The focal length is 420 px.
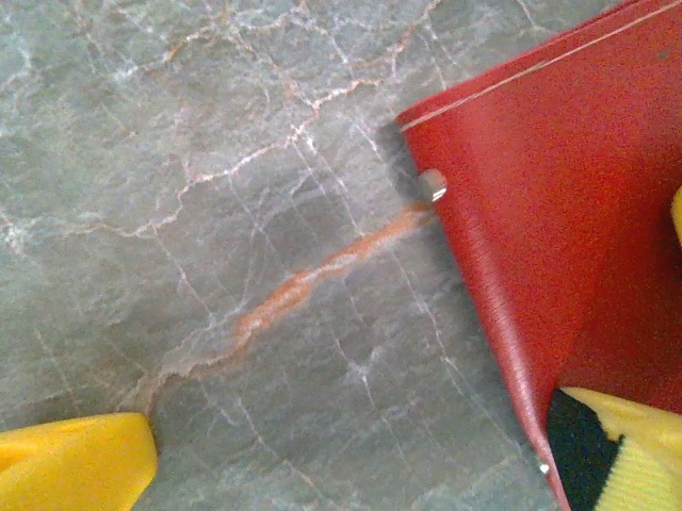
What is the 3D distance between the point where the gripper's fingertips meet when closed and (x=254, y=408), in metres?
0.020

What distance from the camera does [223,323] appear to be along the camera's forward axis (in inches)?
3.64

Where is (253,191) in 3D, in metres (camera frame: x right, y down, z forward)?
(-0.018, -0.014, 0.091)

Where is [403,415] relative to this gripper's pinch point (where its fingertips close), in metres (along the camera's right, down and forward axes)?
(0.015, 0.004, 0.007)

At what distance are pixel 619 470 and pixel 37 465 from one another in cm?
9.6

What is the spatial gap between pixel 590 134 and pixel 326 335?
7.3cm

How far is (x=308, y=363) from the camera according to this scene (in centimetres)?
9.6

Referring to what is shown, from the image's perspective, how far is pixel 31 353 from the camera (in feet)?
0.287

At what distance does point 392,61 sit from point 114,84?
0.193 ft

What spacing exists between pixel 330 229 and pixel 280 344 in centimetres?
2.8

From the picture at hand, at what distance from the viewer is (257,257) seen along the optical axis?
9.2 cm

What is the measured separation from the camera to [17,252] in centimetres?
8.5

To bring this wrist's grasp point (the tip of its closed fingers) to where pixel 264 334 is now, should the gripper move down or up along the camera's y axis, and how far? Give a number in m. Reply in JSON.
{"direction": "up", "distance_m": 0.017}

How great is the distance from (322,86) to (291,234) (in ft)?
0.108

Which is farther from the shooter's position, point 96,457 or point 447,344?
point 447,344

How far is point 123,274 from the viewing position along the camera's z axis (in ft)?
0.291

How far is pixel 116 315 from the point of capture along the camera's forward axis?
89mm

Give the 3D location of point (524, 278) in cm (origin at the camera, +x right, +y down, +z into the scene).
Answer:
(4.2, 0.5, 9.2)

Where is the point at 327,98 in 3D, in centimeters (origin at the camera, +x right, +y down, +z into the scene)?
(-0.2, -3.5, 9.1)

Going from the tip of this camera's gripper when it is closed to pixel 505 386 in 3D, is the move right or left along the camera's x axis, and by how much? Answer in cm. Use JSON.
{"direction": "right", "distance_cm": 4.1}

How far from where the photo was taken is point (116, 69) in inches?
3.34

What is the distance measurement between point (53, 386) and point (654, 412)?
0.119 m

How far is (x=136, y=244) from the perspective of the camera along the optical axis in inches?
3.48
